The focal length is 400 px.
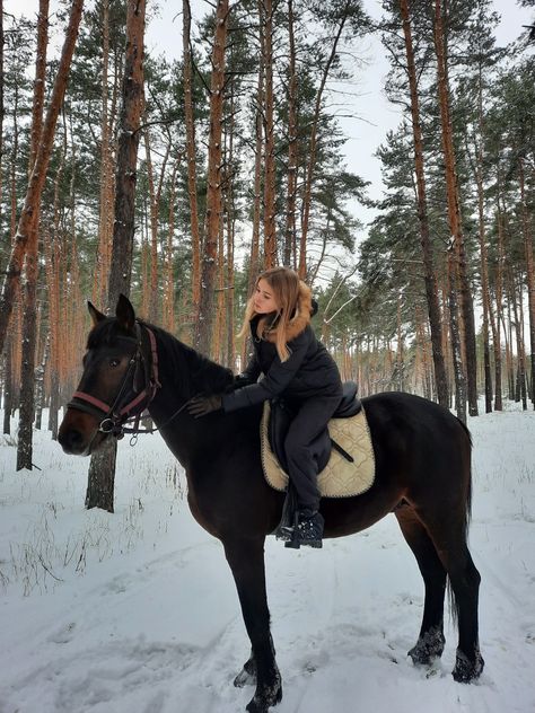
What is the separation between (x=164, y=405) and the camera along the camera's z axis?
9.61 feet

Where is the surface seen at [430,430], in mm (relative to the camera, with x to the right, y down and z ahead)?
(1349, 612, 3287)

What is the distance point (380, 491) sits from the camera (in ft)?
10.1

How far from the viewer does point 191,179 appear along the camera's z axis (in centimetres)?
1264

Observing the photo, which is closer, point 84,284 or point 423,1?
point 423,1

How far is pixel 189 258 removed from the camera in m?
23.8

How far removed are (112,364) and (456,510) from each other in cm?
289

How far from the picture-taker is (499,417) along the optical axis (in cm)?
1923

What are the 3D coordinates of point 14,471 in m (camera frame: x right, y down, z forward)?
(-7.13, 3.23, 11.19)

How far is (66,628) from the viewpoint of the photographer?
3463mm

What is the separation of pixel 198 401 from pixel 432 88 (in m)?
16.1

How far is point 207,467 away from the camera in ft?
9.33

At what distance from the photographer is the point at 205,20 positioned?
542 inches

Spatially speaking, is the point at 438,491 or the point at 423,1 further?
the point at 423,1

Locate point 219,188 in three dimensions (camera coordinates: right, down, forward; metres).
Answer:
(-1.10, -3.85, 9.13)

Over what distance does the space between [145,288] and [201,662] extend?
23302 mm

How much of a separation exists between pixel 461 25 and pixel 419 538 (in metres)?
15.8

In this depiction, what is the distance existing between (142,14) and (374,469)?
320 inches

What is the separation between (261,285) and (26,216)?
5802 millimetres

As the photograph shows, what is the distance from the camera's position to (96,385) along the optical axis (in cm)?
258

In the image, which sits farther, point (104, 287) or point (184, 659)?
point (104, 287)

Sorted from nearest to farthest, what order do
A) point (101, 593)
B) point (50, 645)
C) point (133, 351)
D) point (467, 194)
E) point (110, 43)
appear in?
point (133, 351) < point (50, 645) < point (101, 593) < point (110, 43) < point (467, 194)

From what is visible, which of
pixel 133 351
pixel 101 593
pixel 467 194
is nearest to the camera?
pixel 133 351
